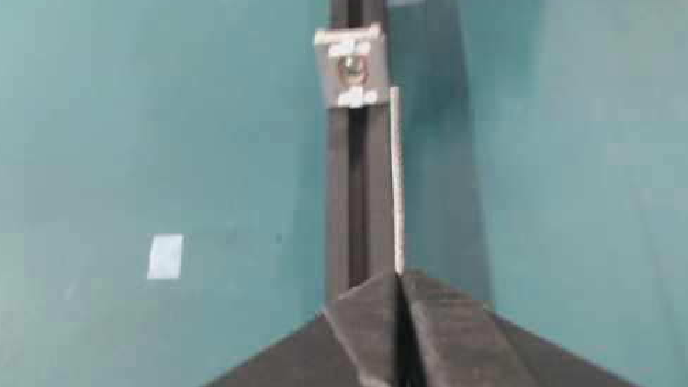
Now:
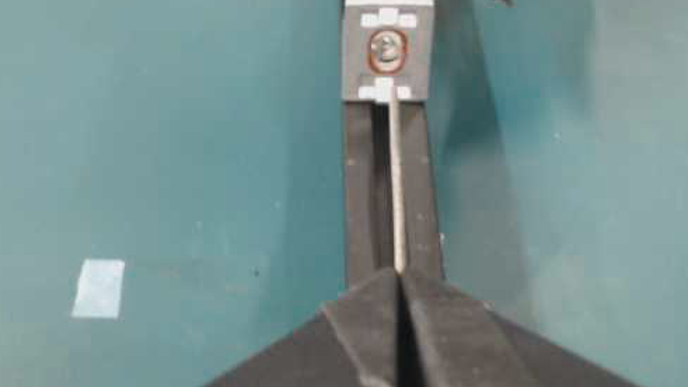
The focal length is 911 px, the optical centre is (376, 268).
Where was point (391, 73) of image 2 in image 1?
[359, 84]
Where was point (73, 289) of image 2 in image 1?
[147, 259]
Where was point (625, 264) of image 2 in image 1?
[561, 211]
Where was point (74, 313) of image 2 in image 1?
[149, 277]
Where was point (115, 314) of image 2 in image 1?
[179, 276]
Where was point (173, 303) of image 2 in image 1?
[218, 265]
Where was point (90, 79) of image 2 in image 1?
[151, 95]
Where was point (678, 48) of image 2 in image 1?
[624, 23]
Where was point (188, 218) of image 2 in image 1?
[228, 199]
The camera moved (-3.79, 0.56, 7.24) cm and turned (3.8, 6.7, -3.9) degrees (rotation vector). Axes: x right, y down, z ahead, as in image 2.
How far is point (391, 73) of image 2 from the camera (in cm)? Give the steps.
Match in image 1: (359, 84)
Lens distortion: small
Without the rotation = (359, 84) rotated by (-3.8, -6.7, 3.9) degrees = (263, 141)
Disparity in x = 263 − 391 = -128 px
Pixels from centre = 263 − 376 = -113 px
Depth = (focal length × move right − pixels from centre × move ahead) ÷ disparity = (911 × (-3.79) − (-113) × 7.24) ÷ (-128) = (-3452.69 − (-818.12)) ÷ (-128) = -2634.57 ÷ (-128) = 20.6 cm
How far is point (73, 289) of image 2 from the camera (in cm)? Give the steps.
Match in image 1: (147, 259)
Lens distortion: small
Without the rotation = (147, 259) rotated by (-3.8, -6.7, 3.9) degrees = (29, 300)
Disparity in x = 29 − 73 = -44 px
Pixels from centre = 29 − 376 = -347 px
Depth = (focal length × move right − pixels from centre × move ahead) ÷ disparity = (911 × (-3.79) − (-347) × 7.24) ÷ (-44) = (-3452.69 − (-2512.28)) ÷ (-44) = -940.41 ÷ (-44) = 21.4 cm
